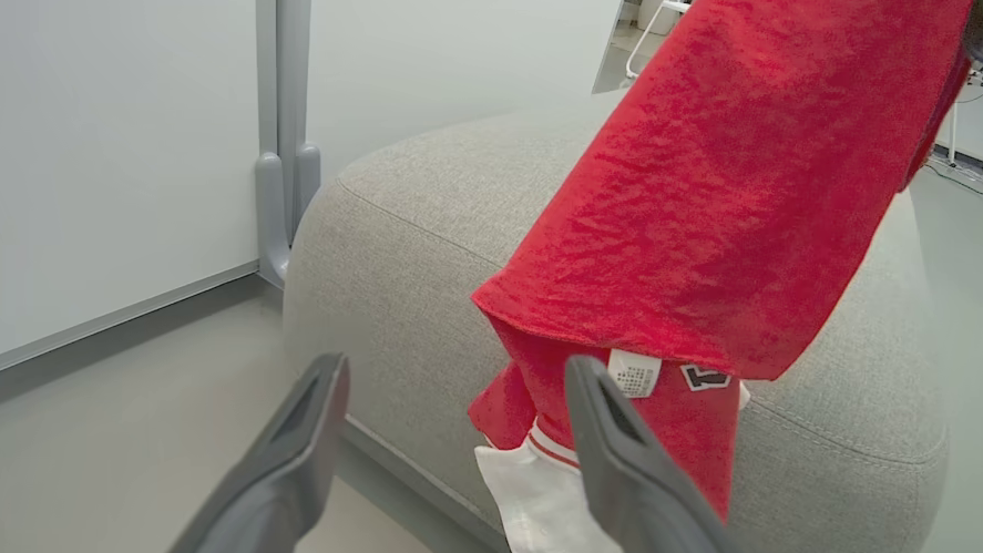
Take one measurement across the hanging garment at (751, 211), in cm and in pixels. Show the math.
Physical span ≈ 12.6 cm
Opposite edges: (601, 128), (856, 269)
Apparent span = sqrt((856 - 601)^2 + (269 - 128)^2) = 291 px
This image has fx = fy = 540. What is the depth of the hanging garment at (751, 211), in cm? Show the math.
Distance from the camera = focal length * physical span / apparent span = 540 * 12.6 / 291 = 23.4 cm
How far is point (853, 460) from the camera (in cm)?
32.3
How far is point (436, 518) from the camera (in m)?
0.597
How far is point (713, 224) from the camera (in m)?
0.236
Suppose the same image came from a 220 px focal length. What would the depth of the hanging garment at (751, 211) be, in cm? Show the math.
Distance from the camera = focal length * physical span / apparent span = 220 * 12.6 / 291 = 9.5 cm
